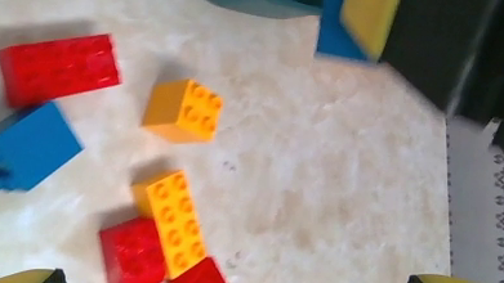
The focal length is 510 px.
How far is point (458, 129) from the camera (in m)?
0.783
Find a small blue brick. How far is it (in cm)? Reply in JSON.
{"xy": [25, 149], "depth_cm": 25.0}
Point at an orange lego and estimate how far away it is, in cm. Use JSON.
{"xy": [182, 113], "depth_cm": 31.7}
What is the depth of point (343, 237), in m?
0.505
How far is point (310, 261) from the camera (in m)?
0.462
